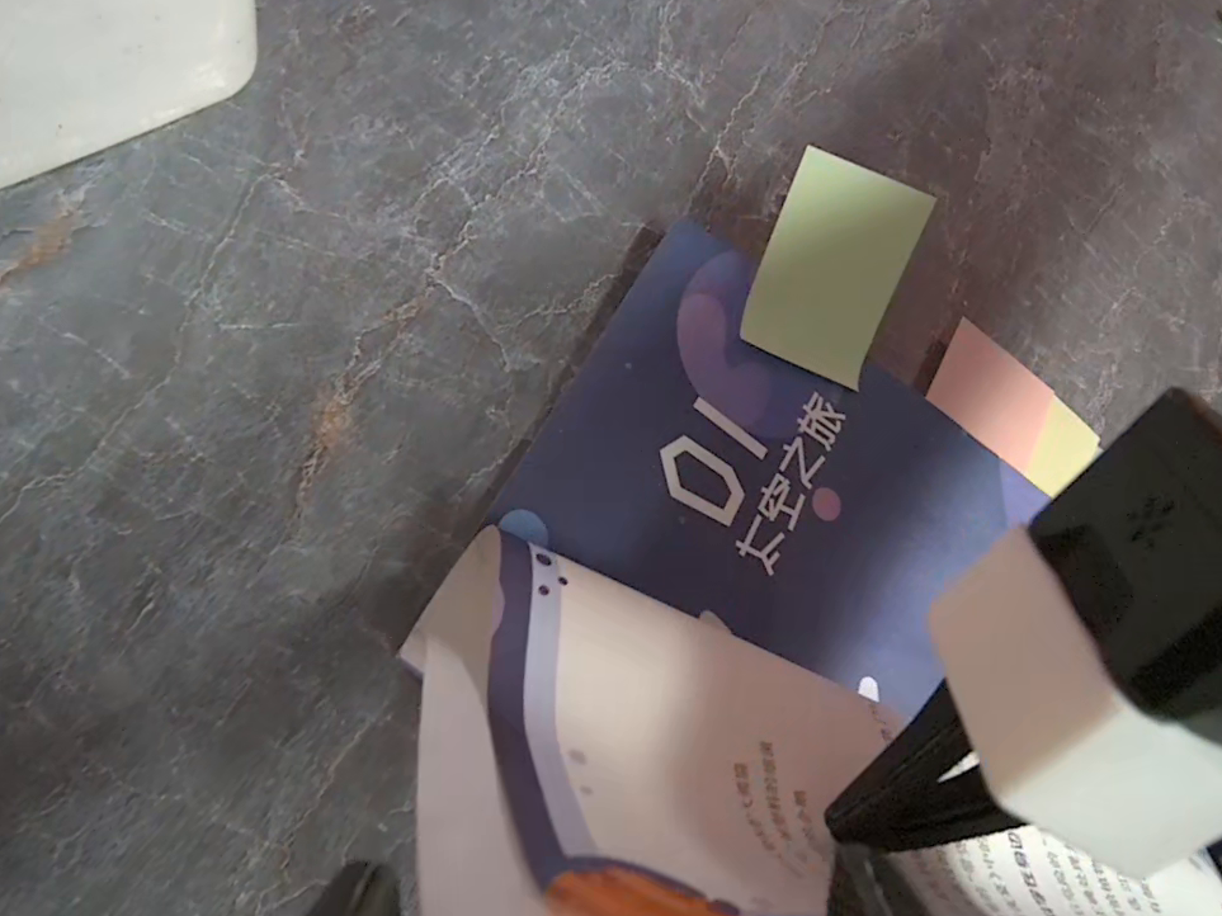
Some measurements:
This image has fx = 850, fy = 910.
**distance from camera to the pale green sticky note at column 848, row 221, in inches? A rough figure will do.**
Somewhere near 15 in.

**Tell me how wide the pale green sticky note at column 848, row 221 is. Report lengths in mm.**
Roughly 59 mm.

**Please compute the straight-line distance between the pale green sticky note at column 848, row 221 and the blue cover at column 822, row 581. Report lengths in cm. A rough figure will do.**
It's about 15 cm.

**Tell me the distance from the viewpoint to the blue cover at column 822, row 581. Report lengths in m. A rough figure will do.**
That's 0.31 m.

